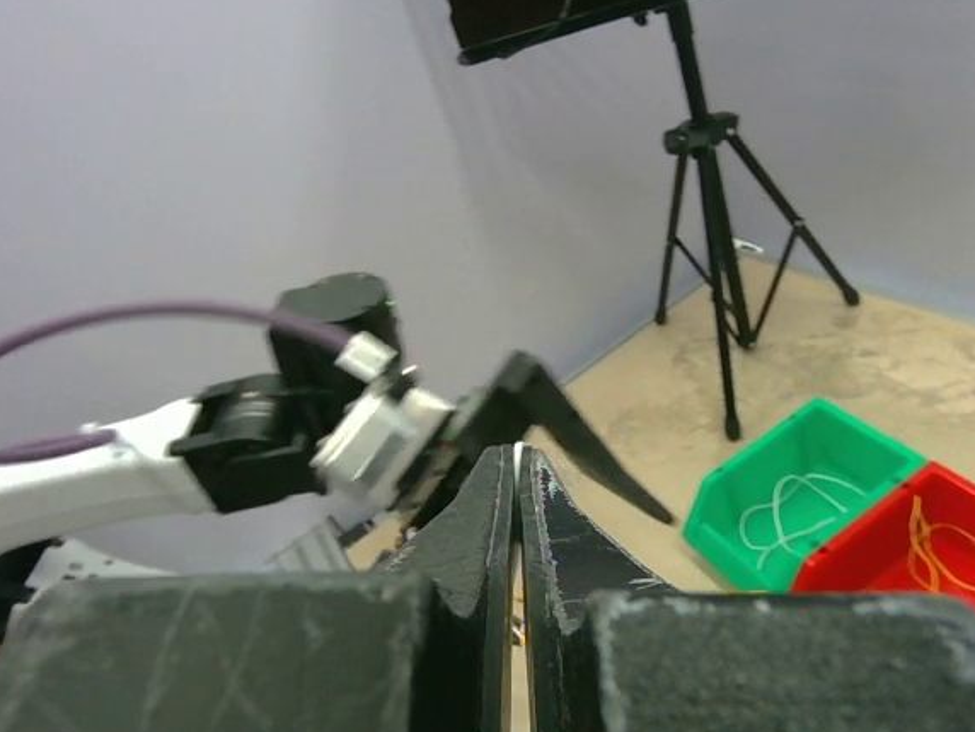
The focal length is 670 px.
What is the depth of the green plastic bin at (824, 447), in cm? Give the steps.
Actual span ≈ 18.1 cm
Edges: (715, 563), (865, 424)
Span in pixels = √((865 − 715)² + (563 − 424)²) = 205 px
Depth = focal length × actual span / span in pixels = 670 × 18.1 / 205 = 59.2 cm
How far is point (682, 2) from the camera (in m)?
0.574
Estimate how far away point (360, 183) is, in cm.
74.2
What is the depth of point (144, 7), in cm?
58.9
